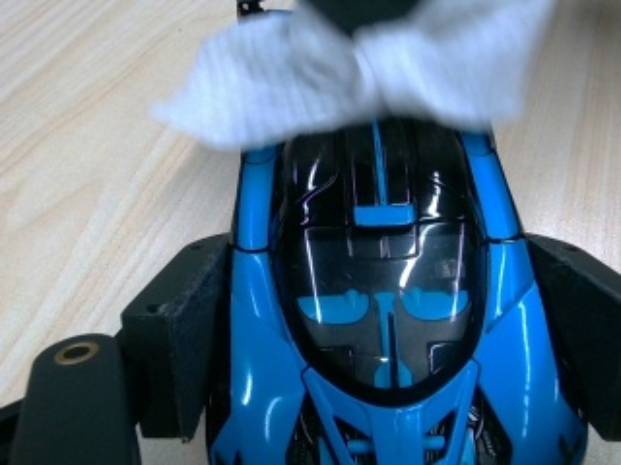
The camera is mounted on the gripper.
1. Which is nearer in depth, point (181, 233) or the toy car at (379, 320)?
toy car at (379, 320)
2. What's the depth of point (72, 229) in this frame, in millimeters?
123
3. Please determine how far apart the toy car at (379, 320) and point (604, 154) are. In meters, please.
0.103
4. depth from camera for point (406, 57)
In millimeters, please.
78
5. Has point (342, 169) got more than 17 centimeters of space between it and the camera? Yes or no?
no
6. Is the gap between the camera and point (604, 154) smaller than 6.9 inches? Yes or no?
yes
